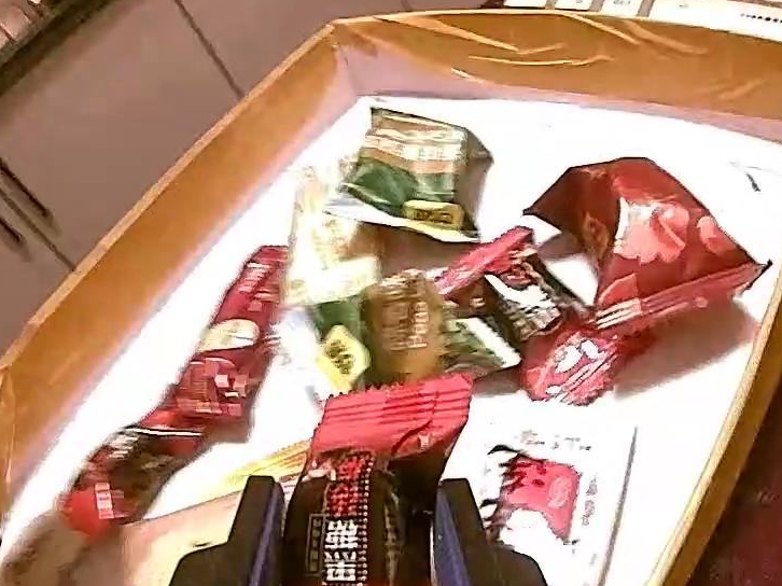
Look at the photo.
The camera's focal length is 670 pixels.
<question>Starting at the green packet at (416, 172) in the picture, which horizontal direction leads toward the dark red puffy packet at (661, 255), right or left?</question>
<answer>Right</answer>
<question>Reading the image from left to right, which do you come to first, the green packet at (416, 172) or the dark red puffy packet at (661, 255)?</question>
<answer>The green packet</answer>
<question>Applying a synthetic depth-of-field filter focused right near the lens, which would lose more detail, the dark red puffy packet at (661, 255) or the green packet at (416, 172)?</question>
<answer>The green packet</answer>
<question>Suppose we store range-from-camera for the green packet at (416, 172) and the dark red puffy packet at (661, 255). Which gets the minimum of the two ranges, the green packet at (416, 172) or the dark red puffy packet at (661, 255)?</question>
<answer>The dark red puffy packet</answer>
